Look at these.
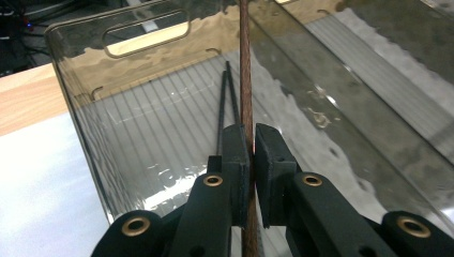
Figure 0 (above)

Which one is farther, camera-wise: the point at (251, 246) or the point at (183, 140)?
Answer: The point at (183, 140).
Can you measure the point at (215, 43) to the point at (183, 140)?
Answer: Roughly 12.3 centimeters.
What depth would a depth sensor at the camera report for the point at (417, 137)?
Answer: Roughly 15.1 centimeters.
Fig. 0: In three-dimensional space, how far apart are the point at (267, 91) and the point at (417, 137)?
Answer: Roughly 12.1 centimeters.
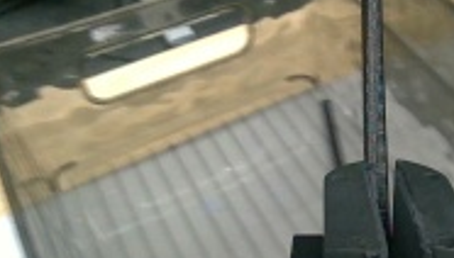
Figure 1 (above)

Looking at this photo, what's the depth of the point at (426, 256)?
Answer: Roughly 7.2 centimeters.
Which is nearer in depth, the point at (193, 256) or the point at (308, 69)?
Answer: The point at (193, 256).
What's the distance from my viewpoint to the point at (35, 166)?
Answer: Roughly 26.1 centimeters.
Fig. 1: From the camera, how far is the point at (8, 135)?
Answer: Roughly 22.9 centimeters.
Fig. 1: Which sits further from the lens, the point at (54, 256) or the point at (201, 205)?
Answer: The point at (201, 205).
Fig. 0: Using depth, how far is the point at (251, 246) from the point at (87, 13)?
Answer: Roughly 155.3 centimeters.
